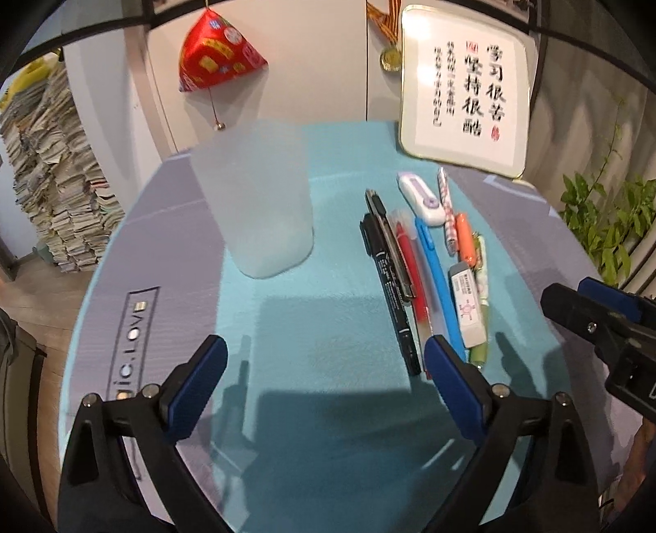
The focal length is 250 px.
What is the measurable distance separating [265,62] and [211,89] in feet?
0.478

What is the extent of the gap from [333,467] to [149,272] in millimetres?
218

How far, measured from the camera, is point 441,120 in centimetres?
26.3

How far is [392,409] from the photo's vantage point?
12.3 centimetres

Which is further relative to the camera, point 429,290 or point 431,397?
point 429,290

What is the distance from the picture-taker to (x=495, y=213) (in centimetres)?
22.7

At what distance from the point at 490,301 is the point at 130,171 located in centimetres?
81.7

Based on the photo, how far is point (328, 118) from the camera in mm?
551

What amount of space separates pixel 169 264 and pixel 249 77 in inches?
19.78

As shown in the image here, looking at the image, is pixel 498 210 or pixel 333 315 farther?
pixel 498 210

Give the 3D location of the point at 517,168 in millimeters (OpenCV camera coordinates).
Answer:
(266, -141, 263)

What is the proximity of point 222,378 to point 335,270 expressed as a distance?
0.365 feet

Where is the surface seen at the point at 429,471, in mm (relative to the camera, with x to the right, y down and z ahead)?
(55, 113, 97)

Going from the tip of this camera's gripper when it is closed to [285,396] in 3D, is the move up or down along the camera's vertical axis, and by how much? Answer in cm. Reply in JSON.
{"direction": "down", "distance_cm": 4.0}

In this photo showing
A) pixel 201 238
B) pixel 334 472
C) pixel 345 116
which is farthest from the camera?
pixel 345 116

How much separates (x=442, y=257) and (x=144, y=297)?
10.14 inches

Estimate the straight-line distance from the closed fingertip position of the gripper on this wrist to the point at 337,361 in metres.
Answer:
0.026

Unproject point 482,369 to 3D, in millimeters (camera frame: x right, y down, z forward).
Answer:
(100, 66, 132)

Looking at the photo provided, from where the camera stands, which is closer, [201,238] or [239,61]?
[201,238]

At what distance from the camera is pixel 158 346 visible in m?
0.148

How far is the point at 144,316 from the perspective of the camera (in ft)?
0.538

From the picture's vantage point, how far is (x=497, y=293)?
0.167 meters

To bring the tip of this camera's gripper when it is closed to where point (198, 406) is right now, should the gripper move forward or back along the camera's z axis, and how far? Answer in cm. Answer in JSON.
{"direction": "back", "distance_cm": 5.6}

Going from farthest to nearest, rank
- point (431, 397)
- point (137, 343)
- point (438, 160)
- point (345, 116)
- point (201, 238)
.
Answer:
1. point (345, 116)
2. point (438, 160)
3. point (201, 238)
4. point (137, 343)
5. point (431, 397)

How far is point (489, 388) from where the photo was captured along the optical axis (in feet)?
0.214

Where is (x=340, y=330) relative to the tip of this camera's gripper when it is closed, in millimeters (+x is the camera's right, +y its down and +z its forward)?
(7, 5, 27)

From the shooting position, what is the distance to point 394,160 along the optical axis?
11.50 inches
